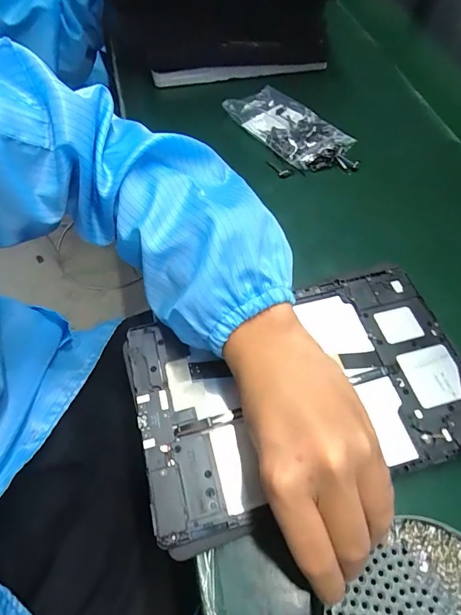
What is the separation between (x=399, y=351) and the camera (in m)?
0.288

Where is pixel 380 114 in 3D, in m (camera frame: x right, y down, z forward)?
(0.243, -0.312, 0.612)

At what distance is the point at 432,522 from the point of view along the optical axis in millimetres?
237

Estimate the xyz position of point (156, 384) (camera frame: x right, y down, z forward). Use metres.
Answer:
(-0.054, 0.056, 0.273)

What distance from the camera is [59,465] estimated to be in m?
0.377

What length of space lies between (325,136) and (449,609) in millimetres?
442

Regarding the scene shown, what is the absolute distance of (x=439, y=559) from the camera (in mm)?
231

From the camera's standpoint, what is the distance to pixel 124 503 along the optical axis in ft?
1.368

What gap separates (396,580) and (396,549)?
1.6 cm

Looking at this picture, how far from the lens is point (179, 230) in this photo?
0.251m

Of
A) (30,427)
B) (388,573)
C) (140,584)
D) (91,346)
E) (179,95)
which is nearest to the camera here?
(388,573)

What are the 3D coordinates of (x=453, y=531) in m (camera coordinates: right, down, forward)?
(0.138, 0.138, 0.233)

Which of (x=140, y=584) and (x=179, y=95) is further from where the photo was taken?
(x=179, y=95)

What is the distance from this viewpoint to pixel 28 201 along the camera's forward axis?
26.4cm

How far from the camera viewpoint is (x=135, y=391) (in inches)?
10.69

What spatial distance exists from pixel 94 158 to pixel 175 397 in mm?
180

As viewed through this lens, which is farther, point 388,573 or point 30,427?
point 30,427

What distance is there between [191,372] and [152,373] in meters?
0.029

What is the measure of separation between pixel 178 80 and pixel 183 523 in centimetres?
53.7

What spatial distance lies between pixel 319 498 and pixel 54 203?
0.844 feet

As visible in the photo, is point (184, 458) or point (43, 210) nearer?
point (184, 458)

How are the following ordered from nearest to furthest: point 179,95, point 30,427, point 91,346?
point 30,427
point 91,346
point 179,95

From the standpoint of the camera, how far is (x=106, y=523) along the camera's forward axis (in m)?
0.402
